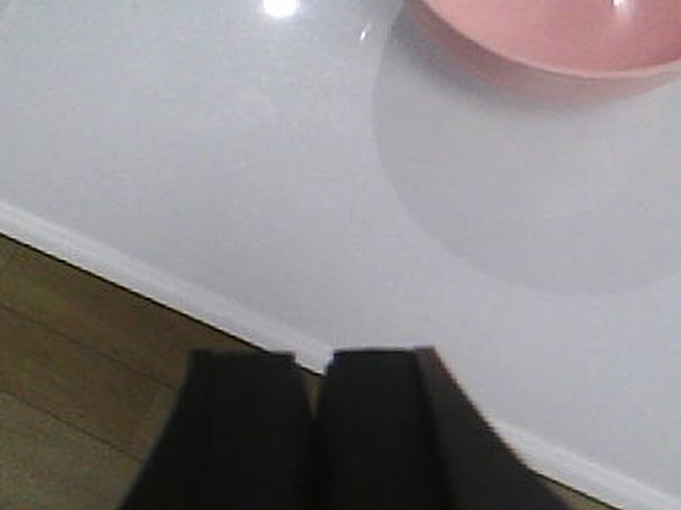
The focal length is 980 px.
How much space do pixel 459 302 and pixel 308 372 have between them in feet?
0.19

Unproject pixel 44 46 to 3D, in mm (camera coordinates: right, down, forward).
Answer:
(-113, -79, 362)

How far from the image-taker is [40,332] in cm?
112.5

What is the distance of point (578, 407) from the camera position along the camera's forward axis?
33.2 cm

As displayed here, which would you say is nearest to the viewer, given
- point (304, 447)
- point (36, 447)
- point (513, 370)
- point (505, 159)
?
point (304, 447)

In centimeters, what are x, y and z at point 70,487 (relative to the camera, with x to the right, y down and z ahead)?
(-29.0, 24.8, 107.1)

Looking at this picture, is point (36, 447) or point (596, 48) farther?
point (36, 447)

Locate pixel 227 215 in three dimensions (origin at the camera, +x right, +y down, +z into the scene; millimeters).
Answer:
(-40, -14, 347)

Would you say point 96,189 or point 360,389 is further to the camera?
point 96,189

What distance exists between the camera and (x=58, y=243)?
34.0 cm

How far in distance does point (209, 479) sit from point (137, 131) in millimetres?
284

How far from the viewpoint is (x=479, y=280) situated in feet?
1.13

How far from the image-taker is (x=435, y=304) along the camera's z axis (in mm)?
341

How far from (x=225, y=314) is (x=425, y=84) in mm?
117

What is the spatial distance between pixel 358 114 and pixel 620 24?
0.10m

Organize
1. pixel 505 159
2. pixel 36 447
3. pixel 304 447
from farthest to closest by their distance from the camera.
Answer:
1. pixel 36 447
2. pixel 505 159
3. pixel 304 447

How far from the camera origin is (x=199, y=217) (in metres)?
0.35

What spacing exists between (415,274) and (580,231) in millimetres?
61

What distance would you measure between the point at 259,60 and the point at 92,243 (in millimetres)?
94

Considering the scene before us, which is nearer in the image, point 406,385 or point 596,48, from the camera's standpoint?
point 406,385

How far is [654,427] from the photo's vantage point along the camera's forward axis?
33.1cm

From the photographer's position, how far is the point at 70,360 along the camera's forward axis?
1117 mm

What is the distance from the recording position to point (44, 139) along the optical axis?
13.79 inches
